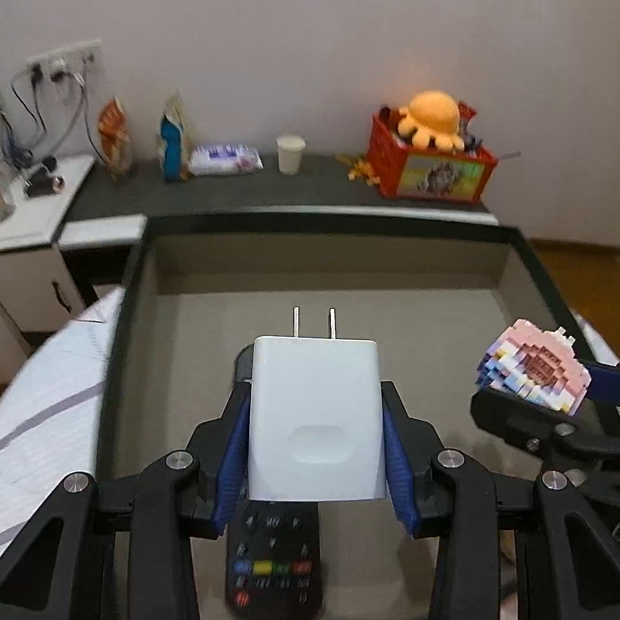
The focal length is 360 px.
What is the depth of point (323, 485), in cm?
8.9
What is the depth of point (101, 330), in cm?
21.2
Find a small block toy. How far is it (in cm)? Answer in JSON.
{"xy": [533, 364], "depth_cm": 13.2}
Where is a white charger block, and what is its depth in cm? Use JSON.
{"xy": [317, 414], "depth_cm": 9.5}
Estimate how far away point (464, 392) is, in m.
0.213
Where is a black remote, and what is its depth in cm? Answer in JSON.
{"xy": [272, 539], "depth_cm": 13.6}
